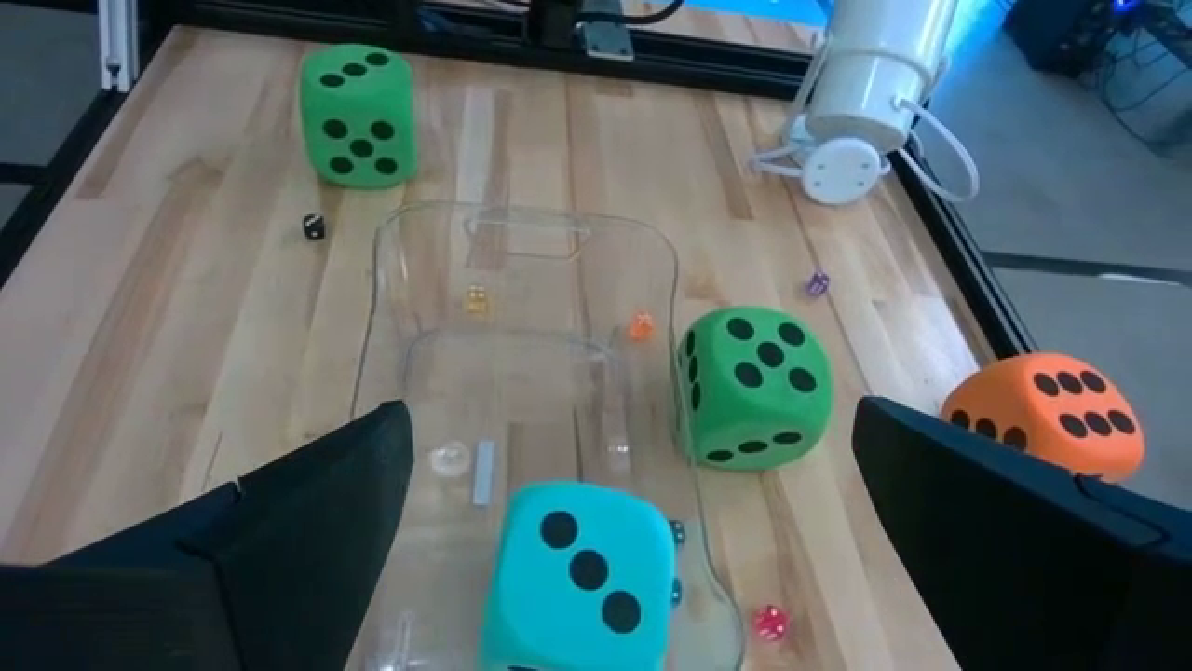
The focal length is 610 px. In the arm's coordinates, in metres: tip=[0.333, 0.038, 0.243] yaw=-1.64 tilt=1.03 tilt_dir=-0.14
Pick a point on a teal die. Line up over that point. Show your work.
Teal die: at (578, 608)
Where the gripper would land: (565, 643)
Offset right in the picture ≈ 0.004 m
Offset up in the picture ≈ 0.013 m
Picture right, in the arm's axes = (cos(yaw), sin(yaw)) = (cos(-1.64), sin(-1.64)) = (-0.069, -0.998)
Picture up, in the arm's axes = (-sin(yaw), cos(yaw)) = (0.998, -0.069)
Move = offset right × picture right + offset up × picture up = 0.004 × (-0.069, -0.998) + 0.013 × (0.998, -0.069) = (0.013, -0.005) m
Target = tip + move = (0.333, 0.038) + (0.013, -0.005) = (0.346, 0.033) m
Length of the move = √(0.013² + (-0.005)²) = 0.014 m
Already lined up (within 0.02 m)? 0.014 < 0.02, so yes
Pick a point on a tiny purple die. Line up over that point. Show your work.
Tiny purple die: at (816, 286)
Where the gripper would land: (565, 643)
Offset right in the picture ≈ 0.206 m
Offset up in the picture ≈ 0.293 m
Picture right, in the arm's axes = (cos(yaw), sin(yaw)) = (cos(-1.64), sin(-1.64)) = (-0.069, -0.998)
Picture up, in the arm's axes = (-sin(yaw), cos(yaw)) = (0.998, -0.069)
Move = offset right × picture right + offset up × picture up = 0.206 × (-0.069, -0.998) + 0.293 × (0.998, -0.069) = (0.278, -0.226) m
Target = tip + move = (0.333, 0.038) + (0.278, -0.226) = (0.611, -0.188) m
Length of the move = √(0.278² + (-0.226)²) = 0.358 m
Already lined up (within 0.02 m)? 0.358 ≥ 0.02, so no
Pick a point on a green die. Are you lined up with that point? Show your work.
Green die: at (358, 81)
Where the gripper would land: (565, 643)
Offset right in the picture ≈ -0.164 m
Offset up in the picture ≈ 0.361 m
Picture right, in the arm's axes = (cos(yaw), sin(yaw)) = (cos(-1.64), sin(-1.64)) = (-0.069, -0.998)
Picture up, in the arm's axes = (-sin(yaw), cos(yaw)) = (0.998, -0.069)
Move = offset right × picture right + offset up × picture up = -0.164 × (-0.069, -0.998) + 0.361 × (0.998, -0.069) = (0.372, 0.139) m
Target = tip + move = (0.333, 0.038) + (0.372, 0.139) = (0.705, 0.177) m
Length of the move = √(0.372² + 0.139²) = 0.397 m
Lined up (within 0.02 m)? 0.397 ≥ 0.02, so no
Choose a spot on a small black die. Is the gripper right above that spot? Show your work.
Small black die: at (311, 222)
Where the gripper would land: (565, 643)
Offset right in the picture ≈ -0.190 m
Offset up in the picture ≈ 0.282 m
Picture right, in the arm's axes = (cos(yaw), sin(yaw)) = (cos(-1.64), sin(-1.64)) = (-0.069, -0.998)
Picture up, in the arm's axes = (-sin(yaw), cos(yaw)) = (0.998, -0.069)
Move = offset right × picture right + offset up × picture up = -0.190 × (-0.069, -0.998) + 0.282 × (0.998, -0.069) = (0.295, 0.170) m
Target = tip + move = (0.333, 0.038) + (0.295, 0.170) = (0.628, 0.208) m
Length of the move = √(0.295² + 0.170²) = 0.340 m
Lined up (within 0.02 m)? 0.340 ≥ 0.02, so no
